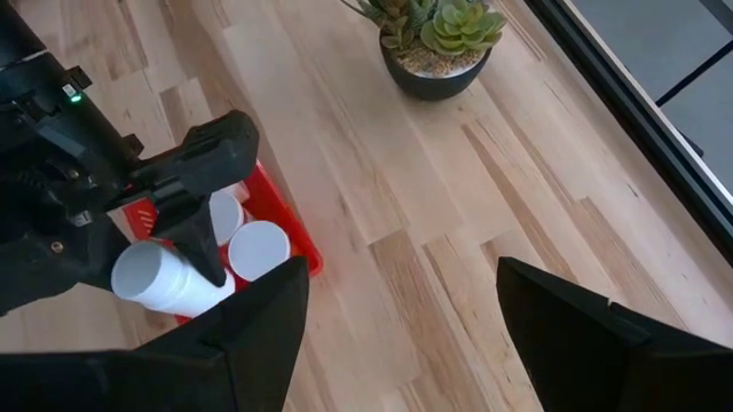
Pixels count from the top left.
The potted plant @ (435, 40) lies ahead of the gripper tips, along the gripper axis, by 9.8 in.
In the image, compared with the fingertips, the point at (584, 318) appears lower.
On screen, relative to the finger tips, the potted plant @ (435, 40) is higher.
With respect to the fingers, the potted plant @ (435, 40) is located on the right.
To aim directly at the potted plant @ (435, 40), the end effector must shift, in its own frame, up.
